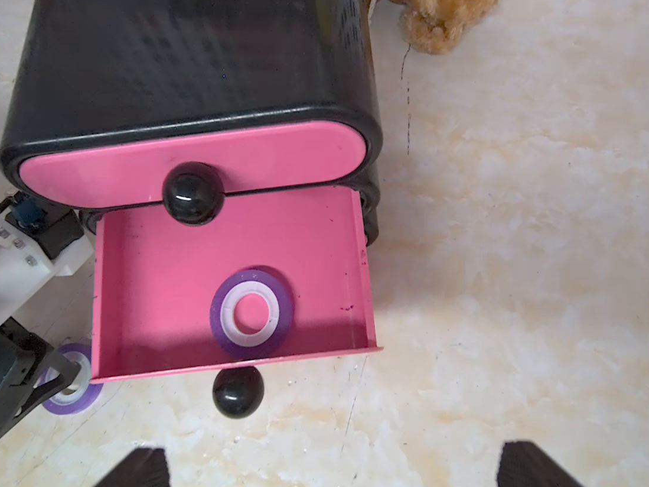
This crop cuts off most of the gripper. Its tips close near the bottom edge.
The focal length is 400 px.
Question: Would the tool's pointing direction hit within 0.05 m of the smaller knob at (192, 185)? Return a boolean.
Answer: False

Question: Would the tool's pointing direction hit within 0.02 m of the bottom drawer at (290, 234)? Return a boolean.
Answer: False

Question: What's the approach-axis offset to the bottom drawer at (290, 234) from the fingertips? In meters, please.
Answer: 0.189 m.

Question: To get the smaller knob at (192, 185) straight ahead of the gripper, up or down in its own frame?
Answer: Up.

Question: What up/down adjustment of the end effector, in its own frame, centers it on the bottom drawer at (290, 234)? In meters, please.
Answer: Down by 0.026 m.

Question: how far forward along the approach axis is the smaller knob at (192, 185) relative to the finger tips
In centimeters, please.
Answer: 12.2 cm.

